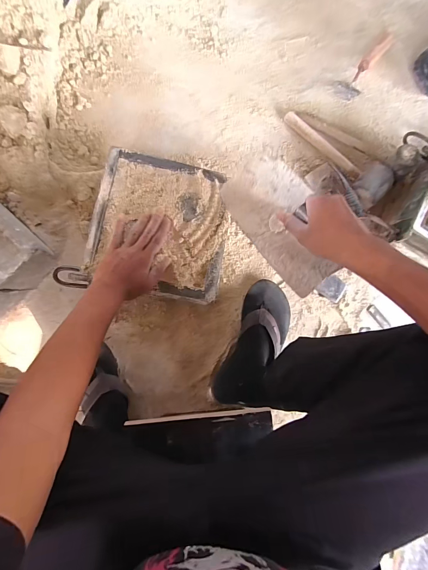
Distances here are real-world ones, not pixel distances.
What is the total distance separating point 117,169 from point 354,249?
16.54 inches

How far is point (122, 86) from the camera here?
2.255 ft

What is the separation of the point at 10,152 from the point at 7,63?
15.2 cm

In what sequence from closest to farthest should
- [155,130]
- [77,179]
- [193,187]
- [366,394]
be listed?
[366,394] < [193,187] < [77,179] < [155,130]

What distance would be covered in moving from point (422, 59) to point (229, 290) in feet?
2.261

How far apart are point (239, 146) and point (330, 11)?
43.9 centimetres

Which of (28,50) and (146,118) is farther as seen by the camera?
(146,118)

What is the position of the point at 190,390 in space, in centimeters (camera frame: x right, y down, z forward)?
(-5.1, 22.7, 66.0)

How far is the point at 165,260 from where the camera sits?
536 millimetres

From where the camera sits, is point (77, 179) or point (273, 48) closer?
point (77, 179)

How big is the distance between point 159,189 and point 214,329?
314mm

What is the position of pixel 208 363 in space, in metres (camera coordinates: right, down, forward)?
(-0.012, 0.170, 0.669)

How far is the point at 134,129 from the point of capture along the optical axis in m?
0.686

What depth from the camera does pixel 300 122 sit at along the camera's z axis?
701 mm

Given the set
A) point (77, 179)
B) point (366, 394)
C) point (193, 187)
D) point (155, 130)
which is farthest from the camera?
point (155, 130)

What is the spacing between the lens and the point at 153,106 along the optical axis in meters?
0.693

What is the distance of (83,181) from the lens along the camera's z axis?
24.62 inches

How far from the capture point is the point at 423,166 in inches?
27.20

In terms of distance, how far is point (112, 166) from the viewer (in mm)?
548

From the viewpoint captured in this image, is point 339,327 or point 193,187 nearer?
point 193,187

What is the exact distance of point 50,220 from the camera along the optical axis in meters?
0.643

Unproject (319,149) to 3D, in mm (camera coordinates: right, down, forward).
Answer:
(246, -315, 715)

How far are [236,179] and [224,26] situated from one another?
513mm
